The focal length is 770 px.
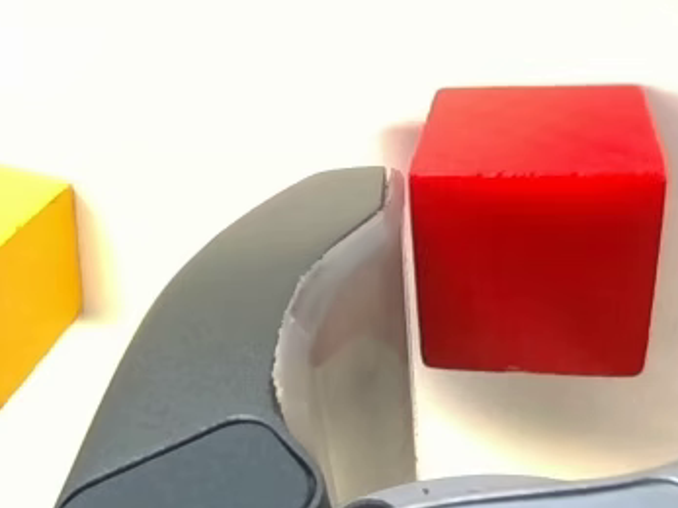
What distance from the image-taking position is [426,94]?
0.151m

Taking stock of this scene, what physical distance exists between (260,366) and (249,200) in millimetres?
100

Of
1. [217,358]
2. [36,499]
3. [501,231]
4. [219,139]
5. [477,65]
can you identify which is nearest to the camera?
[217,358]

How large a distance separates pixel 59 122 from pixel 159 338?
107 mm

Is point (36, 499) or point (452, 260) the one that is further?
point (36, 499)

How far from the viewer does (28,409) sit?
234 millimetres

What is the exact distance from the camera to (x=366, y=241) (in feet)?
0.321

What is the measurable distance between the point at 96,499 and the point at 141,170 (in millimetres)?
118

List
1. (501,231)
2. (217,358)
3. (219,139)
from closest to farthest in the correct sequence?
(217,358) < (501,231) < (219,139)

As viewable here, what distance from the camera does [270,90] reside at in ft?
0.522

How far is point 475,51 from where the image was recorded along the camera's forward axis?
14.4 cm

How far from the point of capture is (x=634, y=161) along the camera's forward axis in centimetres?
10.8

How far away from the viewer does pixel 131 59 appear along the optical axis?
163 mm

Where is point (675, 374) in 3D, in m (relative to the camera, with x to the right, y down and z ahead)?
(0.079, 0.028, 0.173)

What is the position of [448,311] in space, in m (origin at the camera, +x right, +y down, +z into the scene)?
(0.017, 0.009, 0.118)

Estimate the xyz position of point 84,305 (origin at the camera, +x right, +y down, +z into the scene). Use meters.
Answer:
(-0.066, 0.014, 0.206)

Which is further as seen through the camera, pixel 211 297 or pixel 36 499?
pixel 36 499

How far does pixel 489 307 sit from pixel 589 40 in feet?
0.188

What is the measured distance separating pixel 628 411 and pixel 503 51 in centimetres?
9.6

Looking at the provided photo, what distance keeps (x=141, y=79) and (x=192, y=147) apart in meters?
0.018

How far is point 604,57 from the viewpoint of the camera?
13.9cm

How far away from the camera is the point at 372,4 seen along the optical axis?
144 millimetres
